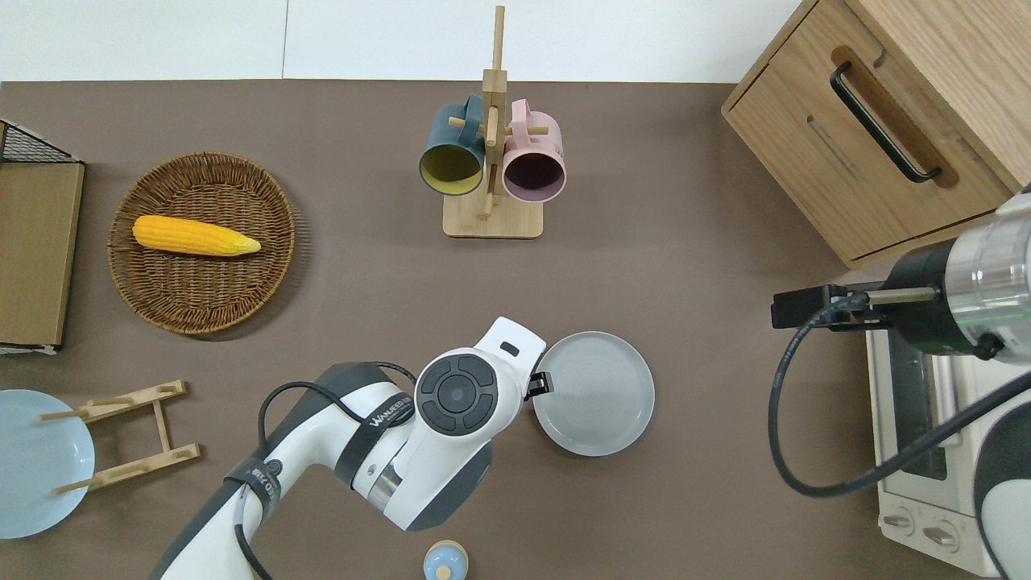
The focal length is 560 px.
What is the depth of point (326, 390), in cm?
50.2
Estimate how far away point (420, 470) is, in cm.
47.4
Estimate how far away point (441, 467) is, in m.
0.473
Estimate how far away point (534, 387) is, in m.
0.702
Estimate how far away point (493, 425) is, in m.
0.474
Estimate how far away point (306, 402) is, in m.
0.495
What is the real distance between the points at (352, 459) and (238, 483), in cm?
9.2
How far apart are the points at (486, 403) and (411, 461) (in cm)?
8.4
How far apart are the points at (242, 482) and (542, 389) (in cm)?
36.1
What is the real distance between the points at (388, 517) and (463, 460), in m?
0.087
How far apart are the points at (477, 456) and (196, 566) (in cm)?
22.1
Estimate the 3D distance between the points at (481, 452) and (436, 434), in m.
0.061
